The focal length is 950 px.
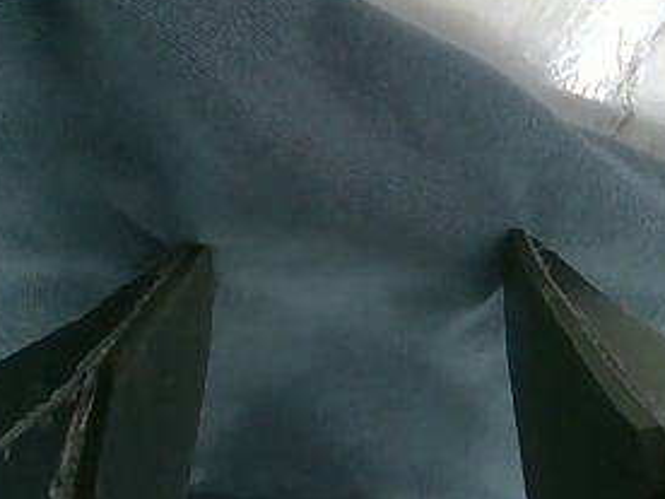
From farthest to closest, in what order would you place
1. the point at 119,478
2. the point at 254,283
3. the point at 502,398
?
the point at 502,398 → the point at 254,283 → the point at 119,478

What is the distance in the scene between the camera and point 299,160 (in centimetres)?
13.7

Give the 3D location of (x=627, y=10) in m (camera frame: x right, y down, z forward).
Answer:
(0.048, -0.038, 0.147)

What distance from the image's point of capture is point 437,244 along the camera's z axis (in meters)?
0.151

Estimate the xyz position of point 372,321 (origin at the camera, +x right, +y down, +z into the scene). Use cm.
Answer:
(0.7, 1.2, 16.2)

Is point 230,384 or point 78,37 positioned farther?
point 230,384

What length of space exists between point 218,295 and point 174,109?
3.6cm

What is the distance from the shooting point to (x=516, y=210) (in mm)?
152

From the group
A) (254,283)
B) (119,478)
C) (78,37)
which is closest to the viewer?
(119,478)

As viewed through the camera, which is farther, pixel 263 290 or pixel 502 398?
pixel 502 398

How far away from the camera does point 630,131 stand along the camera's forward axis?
0.532 ft

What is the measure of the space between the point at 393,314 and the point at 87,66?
66mm

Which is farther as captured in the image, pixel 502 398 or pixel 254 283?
pixel 502 398

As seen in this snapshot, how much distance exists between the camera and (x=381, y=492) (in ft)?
0.607

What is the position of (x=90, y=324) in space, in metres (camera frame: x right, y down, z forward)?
(-0.027, 0.008, 0.108)

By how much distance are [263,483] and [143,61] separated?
8.6 centimetres

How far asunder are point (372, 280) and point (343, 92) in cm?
3.4

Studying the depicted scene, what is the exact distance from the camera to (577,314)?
0.107m

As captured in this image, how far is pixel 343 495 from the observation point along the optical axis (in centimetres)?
18.3

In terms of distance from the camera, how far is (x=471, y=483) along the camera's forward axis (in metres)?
0.188

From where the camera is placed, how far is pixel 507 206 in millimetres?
151

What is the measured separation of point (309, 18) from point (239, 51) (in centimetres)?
1.1
